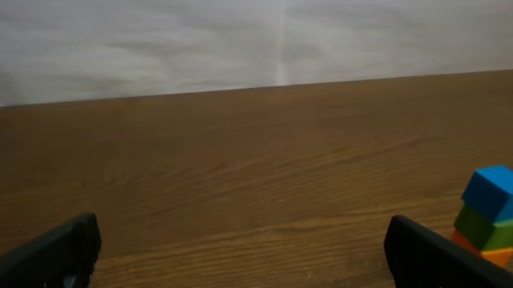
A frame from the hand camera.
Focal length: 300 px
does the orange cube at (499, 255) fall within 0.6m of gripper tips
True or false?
True.
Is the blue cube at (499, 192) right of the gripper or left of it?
Right.
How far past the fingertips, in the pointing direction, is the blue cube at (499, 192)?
10.3cm.
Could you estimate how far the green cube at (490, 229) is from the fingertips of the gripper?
22.2cm.
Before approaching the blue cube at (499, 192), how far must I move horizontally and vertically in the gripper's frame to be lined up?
Right 17.5cm / down 6.0cm.
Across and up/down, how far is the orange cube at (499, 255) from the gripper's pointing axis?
Right 19.0cm / down 11.3cm.
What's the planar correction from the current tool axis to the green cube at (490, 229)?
Right 17.7cm / down 9.0cm.
